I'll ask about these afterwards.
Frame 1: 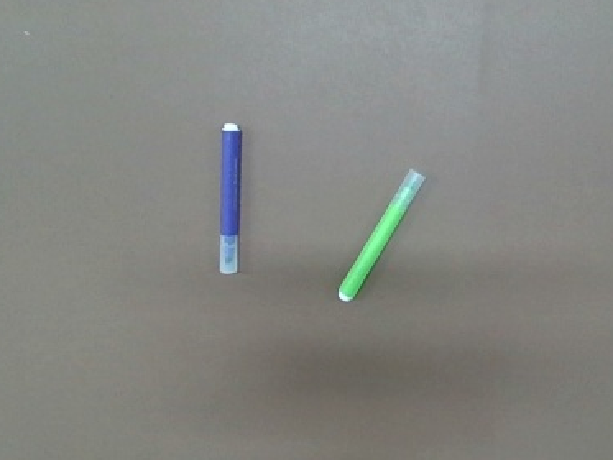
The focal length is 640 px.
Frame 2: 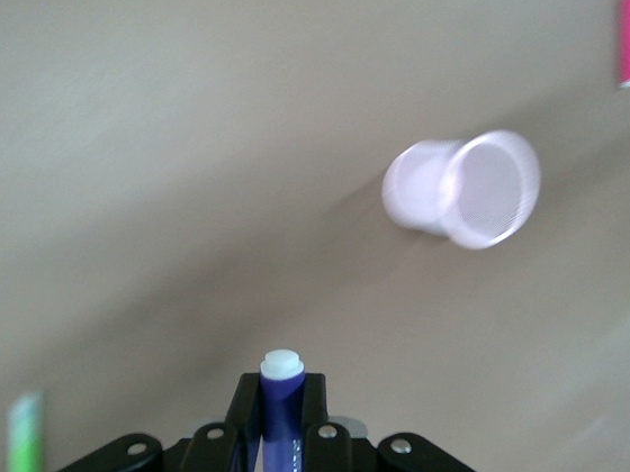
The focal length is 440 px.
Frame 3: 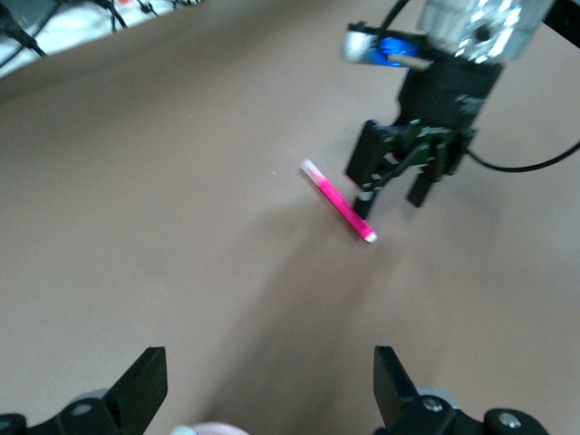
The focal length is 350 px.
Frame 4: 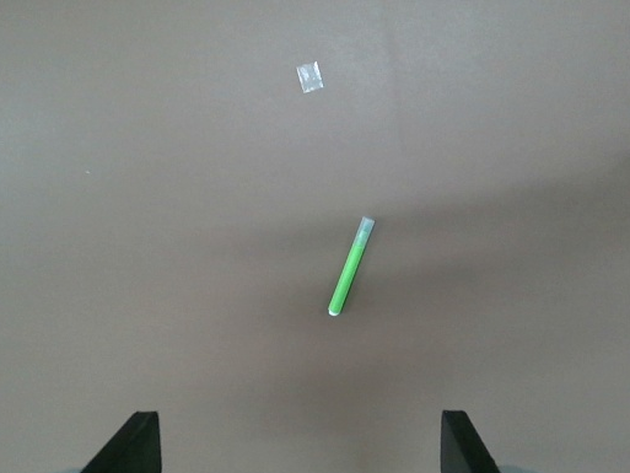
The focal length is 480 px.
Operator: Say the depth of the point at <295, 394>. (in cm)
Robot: Looks like 64.0 cm.
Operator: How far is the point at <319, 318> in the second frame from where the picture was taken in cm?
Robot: Approximately 42.5 cm.
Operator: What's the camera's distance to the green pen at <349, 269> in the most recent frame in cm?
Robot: Depth: 58.1 cm.
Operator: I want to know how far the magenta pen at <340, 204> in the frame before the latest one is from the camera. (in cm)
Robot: I'd say 44.7 cm.
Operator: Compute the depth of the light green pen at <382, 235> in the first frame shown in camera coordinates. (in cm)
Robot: The depth is 55.4 cm.
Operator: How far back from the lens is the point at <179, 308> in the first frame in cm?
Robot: It's about 60.4 cm away.
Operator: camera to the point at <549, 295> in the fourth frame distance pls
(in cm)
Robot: It's about 56.7 cm away.
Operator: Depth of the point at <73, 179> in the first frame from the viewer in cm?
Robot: Close to 59.8 cm.
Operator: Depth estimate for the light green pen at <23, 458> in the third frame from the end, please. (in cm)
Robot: 34.5 cm.
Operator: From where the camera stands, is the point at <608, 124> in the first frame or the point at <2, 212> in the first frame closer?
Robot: I'd say the point at <608, 124> in the first frame.
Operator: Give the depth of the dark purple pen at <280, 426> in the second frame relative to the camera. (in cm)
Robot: That's 14.7 cm.
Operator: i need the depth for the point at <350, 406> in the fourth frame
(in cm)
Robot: Around 63.3 cm.
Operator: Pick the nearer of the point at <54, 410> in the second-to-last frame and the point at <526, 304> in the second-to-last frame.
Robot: I'd say the point at <54, 410> in the second-to-last frame.
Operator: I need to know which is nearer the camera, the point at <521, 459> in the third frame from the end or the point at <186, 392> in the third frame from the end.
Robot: It looks like the point at <186, 392> in the third frame from the end is nearer.
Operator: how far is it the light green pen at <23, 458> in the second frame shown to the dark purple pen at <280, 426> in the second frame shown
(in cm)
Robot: Just about 31.9 cm.
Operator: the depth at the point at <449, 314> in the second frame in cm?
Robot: I'd estimate 48.0 cm.
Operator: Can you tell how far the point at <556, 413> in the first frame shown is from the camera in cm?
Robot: It's roughly 56.7 cm from the lens.
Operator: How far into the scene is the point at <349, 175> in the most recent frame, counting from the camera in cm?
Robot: 56.6 cm or so.
